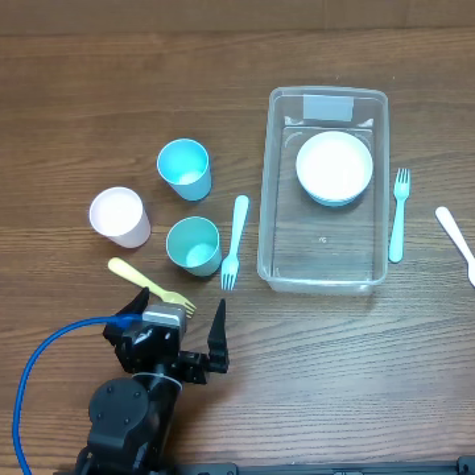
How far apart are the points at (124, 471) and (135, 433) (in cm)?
7.1
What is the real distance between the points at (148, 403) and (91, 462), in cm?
11.0
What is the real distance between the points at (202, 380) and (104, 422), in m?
0.166
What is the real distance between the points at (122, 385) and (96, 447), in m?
0.060
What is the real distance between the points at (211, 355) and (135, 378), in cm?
12.6
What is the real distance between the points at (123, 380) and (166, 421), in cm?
9.6
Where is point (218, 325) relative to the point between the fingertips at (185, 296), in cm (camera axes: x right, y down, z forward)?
5.0, 3.0, -4.9
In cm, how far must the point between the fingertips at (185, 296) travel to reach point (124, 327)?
8.7
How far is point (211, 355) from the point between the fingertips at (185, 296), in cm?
9.6
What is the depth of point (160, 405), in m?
0.659
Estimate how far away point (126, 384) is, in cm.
59.2
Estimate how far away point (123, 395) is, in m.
0.586
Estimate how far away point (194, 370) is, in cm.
70.0
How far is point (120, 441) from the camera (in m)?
0.560
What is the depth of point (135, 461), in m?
0.597
